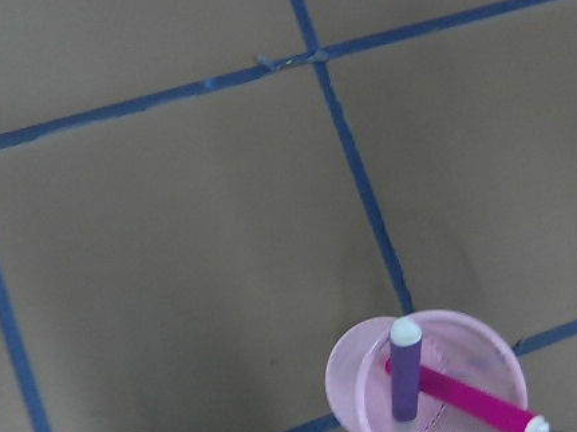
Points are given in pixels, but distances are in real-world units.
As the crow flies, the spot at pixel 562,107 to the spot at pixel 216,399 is 32.2 centimeters.
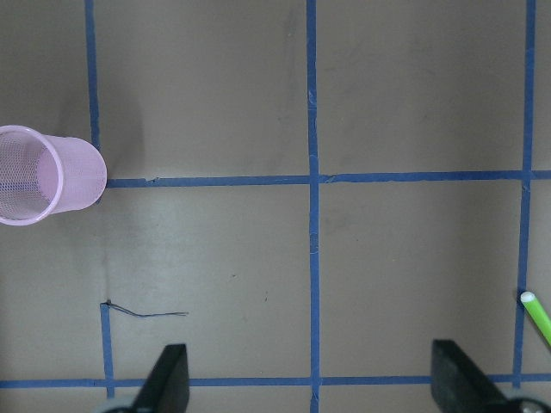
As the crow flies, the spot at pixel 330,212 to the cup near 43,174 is 32.7 centimeters.
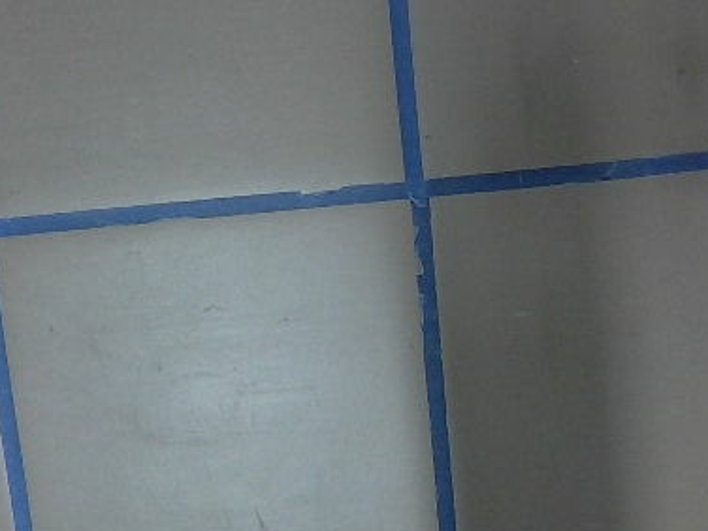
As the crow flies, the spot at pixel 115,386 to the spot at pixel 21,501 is 8.8 centimeters.
